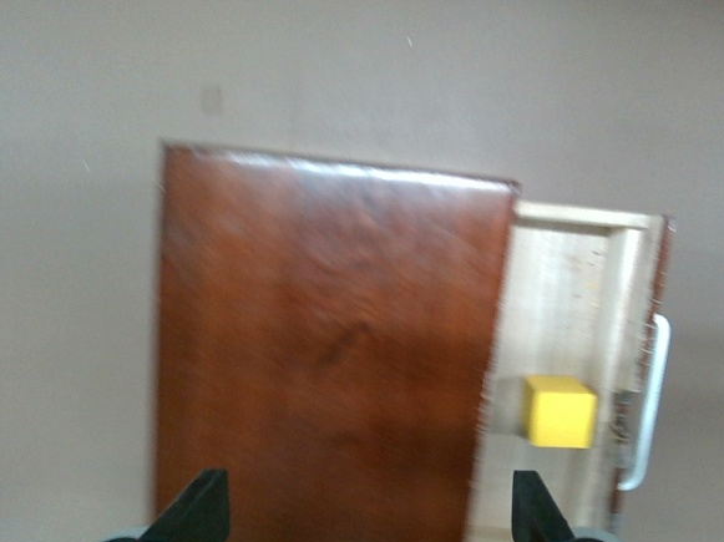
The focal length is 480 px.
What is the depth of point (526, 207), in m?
0.394
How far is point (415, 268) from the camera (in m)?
0.351
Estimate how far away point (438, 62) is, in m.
0.527
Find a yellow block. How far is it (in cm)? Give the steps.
Pixel: (561, 405)
Endpoints: (525, 410), (595, 413)
Apparent size = √((595 - 525)² + (413 - 410)²) = 70 px
Physical size ≈ 5.7 cm
Distance from the camera = focal length × physical size / apparent size = 480 × 5.7 / 70 = 39.1 cm
